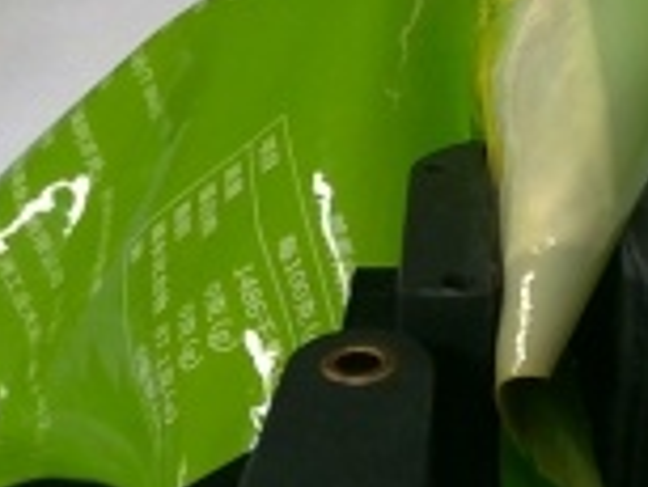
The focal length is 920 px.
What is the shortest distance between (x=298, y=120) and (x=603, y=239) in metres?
0.071

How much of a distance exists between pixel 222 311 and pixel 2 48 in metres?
0.187

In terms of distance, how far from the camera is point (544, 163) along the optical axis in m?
0.087

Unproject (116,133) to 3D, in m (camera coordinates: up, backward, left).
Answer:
(0.021, -0.182, 0.039)

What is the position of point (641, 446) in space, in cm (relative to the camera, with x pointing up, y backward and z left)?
(-1.7, -7.6, -2.7)

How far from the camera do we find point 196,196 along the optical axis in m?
0.160

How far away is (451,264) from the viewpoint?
8.1 centimetres

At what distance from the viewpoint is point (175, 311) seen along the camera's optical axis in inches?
5.80

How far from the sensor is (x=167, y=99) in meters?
0.178

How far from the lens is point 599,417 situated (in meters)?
0.086

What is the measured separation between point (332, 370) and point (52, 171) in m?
0.128

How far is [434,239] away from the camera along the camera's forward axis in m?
0.086

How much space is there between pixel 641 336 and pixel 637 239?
1.0 cm

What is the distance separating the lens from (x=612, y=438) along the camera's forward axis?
81 mm

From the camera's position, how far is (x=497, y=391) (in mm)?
79

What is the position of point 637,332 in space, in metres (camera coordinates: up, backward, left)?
(-0.008, -0.076, -0.027)

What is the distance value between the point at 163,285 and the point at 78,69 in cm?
13.0
